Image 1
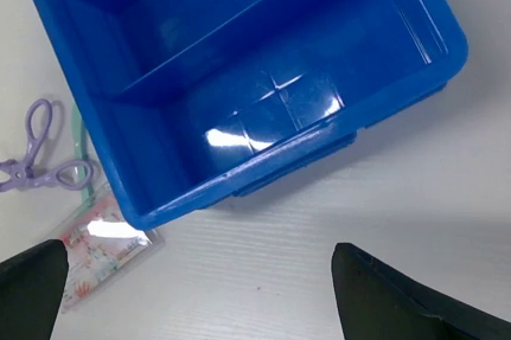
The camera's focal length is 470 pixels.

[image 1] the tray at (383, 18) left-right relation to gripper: Right
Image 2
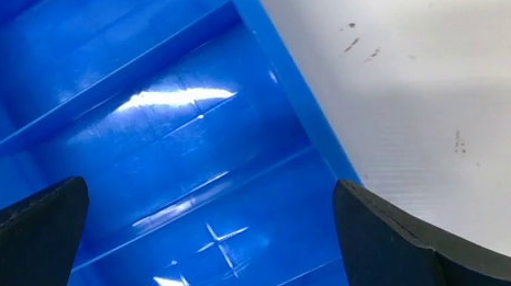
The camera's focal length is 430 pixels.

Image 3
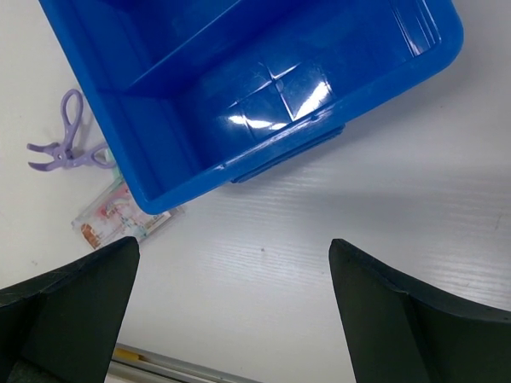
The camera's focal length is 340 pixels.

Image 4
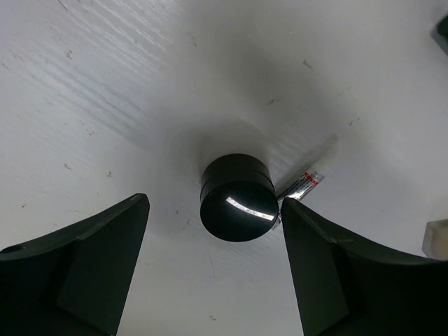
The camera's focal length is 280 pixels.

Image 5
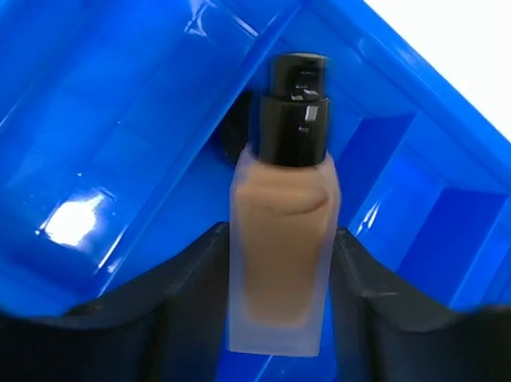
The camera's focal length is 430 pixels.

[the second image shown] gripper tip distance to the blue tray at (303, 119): 6.0 cm
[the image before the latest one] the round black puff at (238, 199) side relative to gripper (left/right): Right
